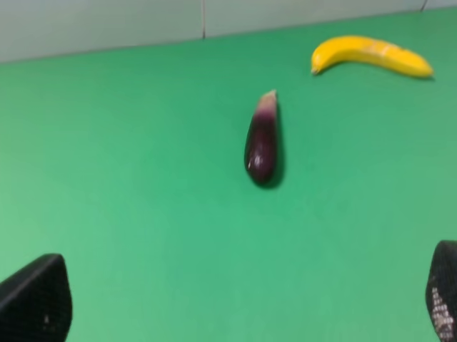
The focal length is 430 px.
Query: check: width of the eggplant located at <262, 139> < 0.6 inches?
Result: No.
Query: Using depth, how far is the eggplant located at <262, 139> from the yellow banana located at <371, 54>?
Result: Somewhere around 261 millimetres.
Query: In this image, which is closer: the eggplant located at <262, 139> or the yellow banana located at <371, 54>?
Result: The eggplant is nearer.
